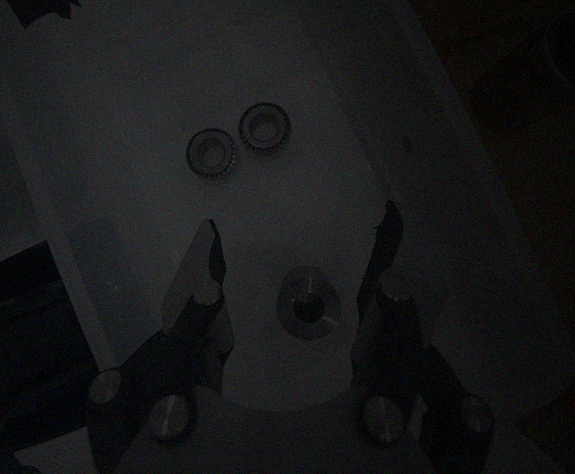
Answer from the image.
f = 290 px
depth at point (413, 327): 7.7 centimetres
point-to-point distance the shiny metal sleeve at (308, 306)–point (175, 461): 11.7 centimetres
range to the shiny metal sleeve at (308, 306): 16.7 centimetres
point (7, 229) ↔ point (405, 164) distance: 63.2 centimetres
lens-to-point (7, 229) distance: 46.9 centimetres
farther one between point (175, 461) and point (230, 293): point (230, 293)
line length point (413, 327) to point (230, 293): 16.2 centimetres
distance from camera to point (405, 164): 17.4 centimetres
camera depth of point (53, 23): 14.8 centimetres
